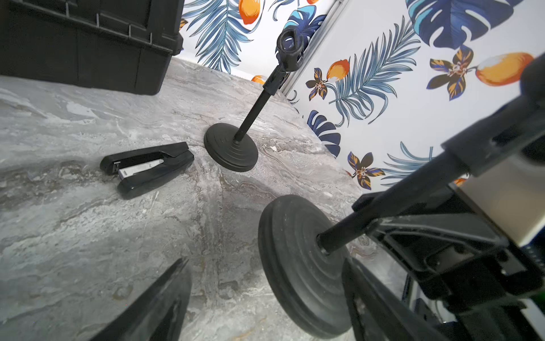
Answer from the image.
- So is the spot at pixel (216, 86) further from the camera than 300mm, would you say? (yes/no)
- Yes.
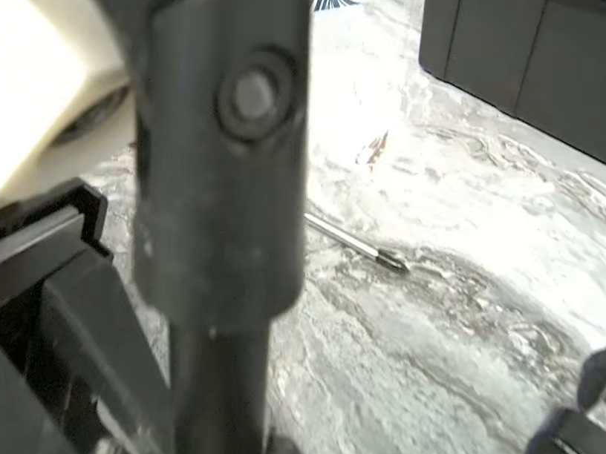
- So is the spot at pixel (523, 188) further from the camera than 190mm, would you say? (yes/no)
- Yes.
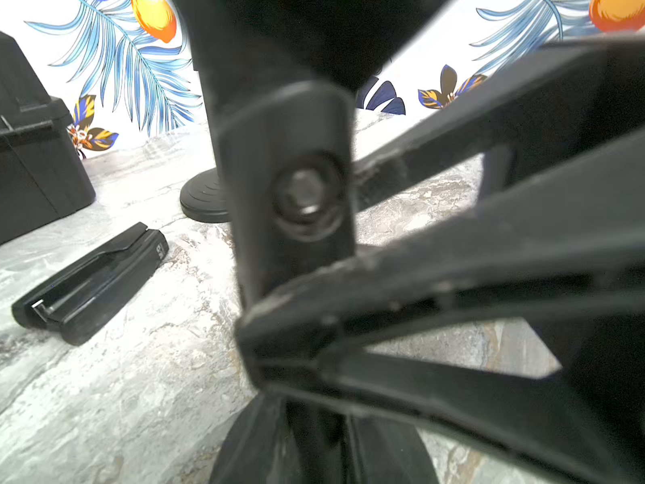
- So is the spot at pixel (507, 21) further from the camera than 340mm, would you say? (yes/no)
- Yes.
